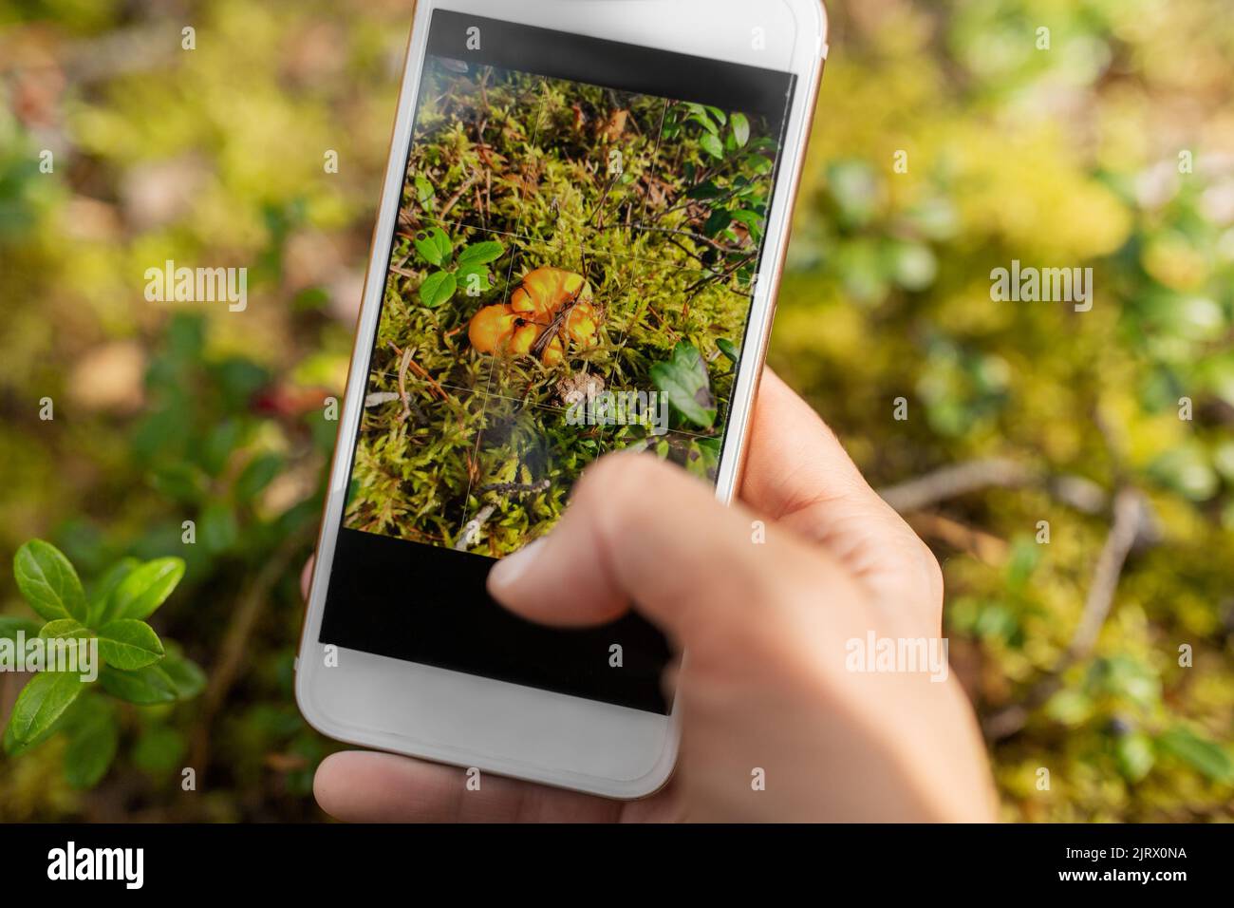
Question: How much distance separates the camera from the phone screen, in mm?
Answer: Relative to the camera, the phone screen sits at a depth of 168 mm.

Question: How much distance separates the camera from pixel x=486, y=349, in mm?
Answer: Relative to the camera, pixel x=486, y=349 sits at a depth of 169 mm.

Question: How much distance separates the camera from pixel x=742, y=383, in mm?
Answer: Relative to the camera, pixel x=742, y=383 sits at a depth of 168 mm.

